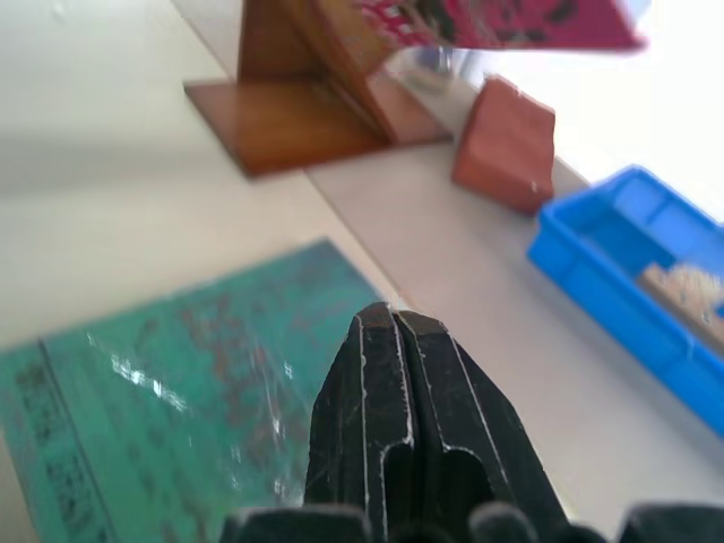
Prompt: Tell me how far into the scene the surface at column 429, row 498 sits, measured from the camera. (in cm) Use a full sentence.
Response: From the lens, the surface at column 429, row 498 is about 6.0 cm away.

Prompt: What's the depth of the surface at column 196, row 359 in this frame? (in cm) Use a full sentence.
Response: The camera is separated from the surface at column 196, row 359 by 27.0 cm.

Prompt: Depth to the surface at column 224, row 369, please. (in cm) Use a full sentence.
Response: The range from the camera to the surface at column 224, row 369 is 27.0 cm.

Prompt: How far would I have to move to get from the surface at column 429, row 498 to the surface at column 197, row 517 in a straight line? (in cm) Use a full sentence.
Response: The distance of the surface at column 429, row 498 from the surface at column 197, row 517 is about 19.9 cm.

Prompt: Based on this photo, what's the distance between the surface at column 196, row 359 and the surface at column 222, row 343? (in cm) Use a full sentence.
Response: Measured in 3D, the distance from the surface at column 196, row 359 to the surface at column 222, row 343 is 1.9 cm.

Prompt: What's the range from the camera to the surface at column 197, row 492? (in cm) Use a full sentence.
Response: The z-distance from the camera to the surface at column 197, row 492 is 22.2 cm.

Prompt: Find which of the surface at column 222, row 343 and the surface at column 197, row 517 lies farther from the camera. Use a full sentence.
Response: Checking the surface at column 222, row 343 against the surface at column 197, row 517, the farther from the camera turns out to be the surface at column 222, row 343.

Prompt: Please report the distance between the lens and the surface at column 192, row 365. (in cm) Use a full sentence.
Response: The distance from the camera to the surface at column 192, row 365 is 26.6 cm.

